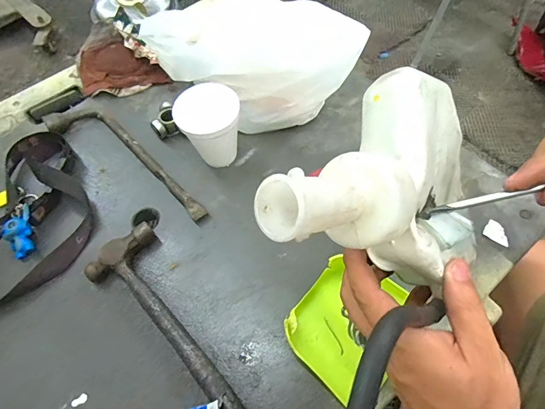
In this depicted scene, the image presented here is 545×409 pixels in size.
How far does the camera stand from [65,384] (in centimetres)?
39.4

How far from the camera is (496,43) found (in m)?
1.550

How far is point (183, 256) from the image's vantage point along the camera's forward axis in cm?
45.6

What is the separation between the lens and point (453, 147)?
1.020 ft

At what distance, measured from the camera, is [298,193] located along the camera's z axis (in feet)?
0.574

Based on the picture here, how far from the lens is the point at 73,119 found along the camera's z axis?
557 millimetres

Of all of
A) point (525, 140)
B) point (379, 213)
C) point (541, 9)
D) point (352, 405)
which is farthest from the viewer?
point (541, 9)

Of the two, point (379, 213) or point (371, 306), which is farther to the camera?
point (371, 306)

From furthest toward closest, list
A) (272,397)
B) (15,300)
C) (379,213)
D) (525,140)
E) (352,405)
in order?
(525,140) > (15,300) > (272,397) > (379,213) > (352,405)

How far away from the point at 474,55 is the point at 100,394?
1709mm

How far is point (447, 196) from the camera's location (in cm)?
31.7

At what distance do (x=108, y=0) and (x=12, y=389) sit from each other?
87.4cm

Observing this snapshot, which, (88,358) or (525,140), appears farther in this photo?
(525,140)

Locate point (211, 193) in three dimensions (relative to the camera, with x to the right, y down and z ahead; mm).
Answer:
(-81, -15, 497)

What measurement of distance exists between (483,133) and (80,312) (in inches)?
55.25

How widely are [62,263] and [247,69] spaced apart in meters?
0.332

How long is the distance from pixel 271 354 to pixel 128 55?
514 millimetres

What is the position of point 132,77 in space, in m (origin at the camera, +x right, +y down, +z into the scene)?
(-0.227, -0.205, 0.604)

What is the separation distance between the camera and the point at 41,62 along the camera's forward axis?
160.4 cm

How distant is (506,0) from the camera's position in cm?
179.2

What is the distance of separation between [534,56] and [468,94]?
319mm

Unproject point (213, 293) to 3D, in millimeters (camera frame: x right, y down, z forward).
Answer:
(-68, 103, 433)
